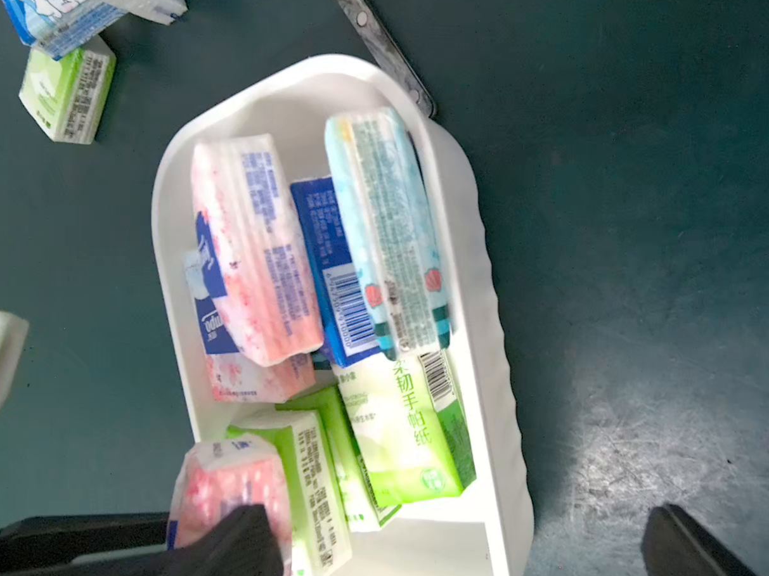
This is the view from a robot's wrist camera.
- To set a sponge in the opposite half of the image from the light blue pack near (60, 18), should the robot put it in the left or right half?
- right
- Which edge of the image, right or left, is the light blue pack near (60, 18) closer to than the gripper is?
- left
